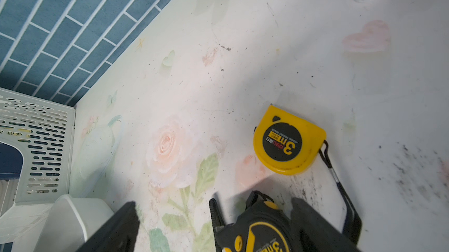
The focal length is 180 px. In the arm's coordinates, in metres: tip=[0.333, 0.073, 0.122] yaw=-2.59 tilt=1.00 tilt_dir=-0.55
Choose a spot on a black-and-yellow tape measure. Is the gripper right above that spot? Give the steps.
Black-and-yellow tape measure: pixel (257, 240)
Where the gripper would land: (268, 197)
Offset right in the picture: about -0.007 m
Offset up in the picture: about -0.030 m
Picture right, in the arm's axes = (cos(yaw), sin(yaw)) = (cos(-2.59), sin(-2.59)) = (-0.852, -0.524)
Picture up, in the arm's axes = (-sin(yaw), cos(yaw)) = (0.524, -0.852)
Move = offset right * picture right + offset up * picture up = -0.007 * (-0.852, -0.524) + (-0.030) * (0.524, -0.852) = (-0.010, 0.029) m
New position = tip + move = (0.333, 0.073) + (-0.010, 0.029) = (0.323, 0.102) m
Length of the move = sqrt((-0.010)^2 + 0.029^2) = 0.031 m
Lined up (within 0.02 m)? 0.031 >= 0.02, so no
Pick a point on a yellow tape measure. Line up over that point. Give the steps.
Yellow tape measure: pixel (287, 145)
Where the gripper would land: (268, 197)
Offset right in the picture: about 0.026 m
Offset up in the picture: about 0.043 m
Picture right, in the arm's axes = (cos(yaw), sin(yaw)) = (cos(-2.59), sin(-2.59)) = (-0.852, -0.524)
Picture up, in the arm's axes = (-sin(yaw), cos(yaw)) = (0.524, -0.852)
Move = offset right * picture right + offset up * picture up = 0.026 * (-0.852, -0.524) + 0.043 * (0.524, -0.852) = (0.000, -0.050) m
New position = tip + move = (0.333, 0.073) + (0.000, -0.050) = (0.333, 0.023) m
Length of the move = sqrt(0.000^2 + (-0.050)^2) = 0.050 m
Lined up before moving (within 0.02 m)? 0.050 >= 0.02, so no
